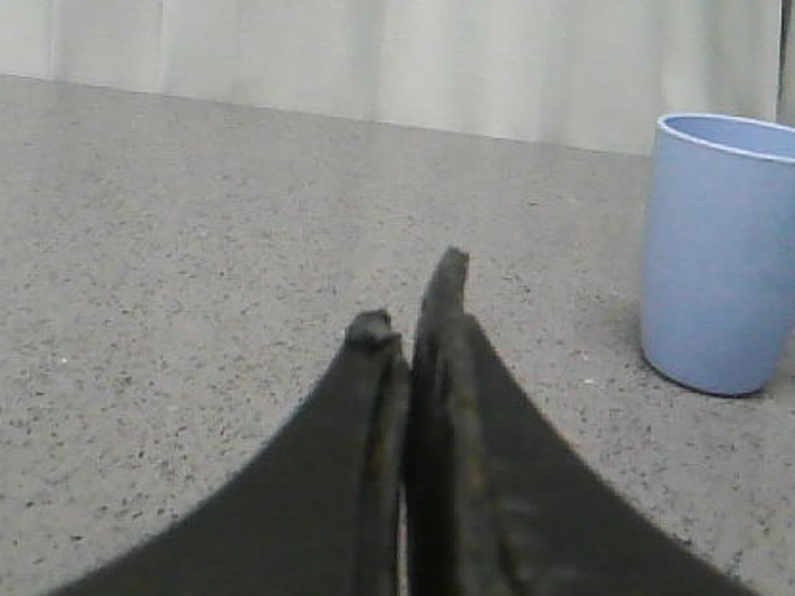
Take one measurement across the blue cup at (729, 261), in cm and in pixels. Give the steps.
Real span ≈ 12.2 cm
Endpoints: (701, 389), (760, 121)
Apparent span = √((760 − 701)² + (389 − 121)²) = 274 px
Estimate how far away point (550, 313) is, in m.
0.456
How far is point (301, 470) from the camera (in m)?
0.080
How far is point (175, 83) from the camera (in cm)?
79.0
